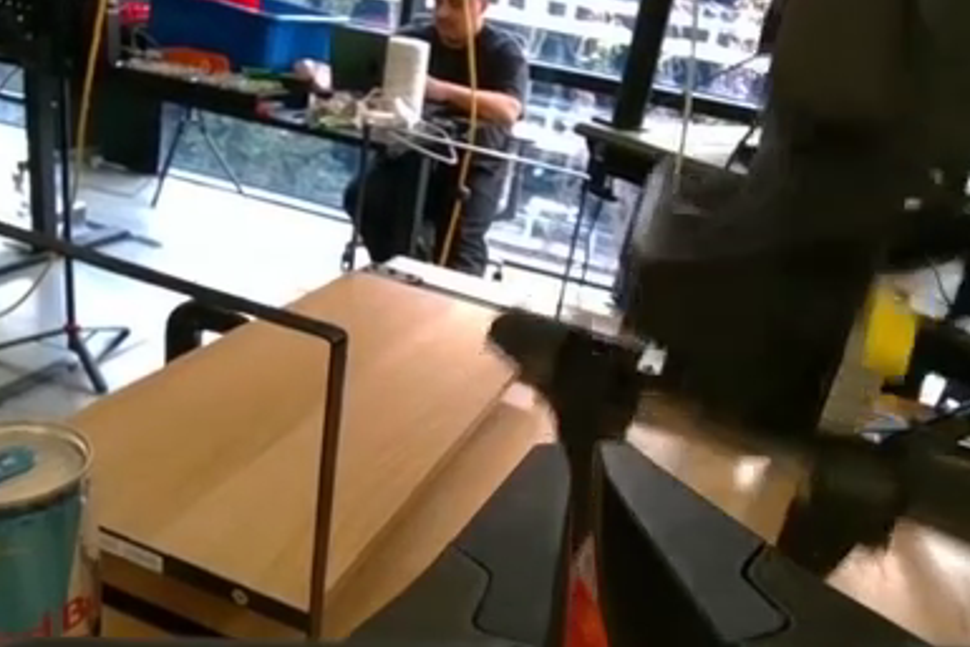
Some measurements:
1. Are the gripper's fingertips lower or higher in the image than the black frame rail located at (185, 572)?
In the image, the gripper's fingertips appear higher than the black frame rail located at (185, 572).
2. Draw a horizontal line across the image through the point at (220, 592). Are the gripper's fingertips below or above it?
In the image, the gripper's fingertips are above the point at (220, 592).
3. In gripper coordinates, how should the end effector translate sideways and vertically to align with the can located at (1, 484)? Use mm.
To line the gripper up with the can located at (1, 484) in its own frame, it should move 172 millimeters left and 80 millimeters down.
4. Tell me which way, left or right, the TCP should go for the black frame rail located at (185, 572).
left
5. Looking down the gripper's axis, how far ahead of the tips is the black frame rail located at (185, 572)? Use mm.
Around 214 millimeters forward.
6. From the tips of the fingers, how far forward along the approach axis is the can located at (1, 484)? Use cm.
13.2 centimeters.
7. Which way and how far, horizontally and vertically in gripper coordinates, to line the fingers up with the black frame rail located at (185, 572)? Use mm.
Move the gripper 154 millimeters left and 174 millimeters down.
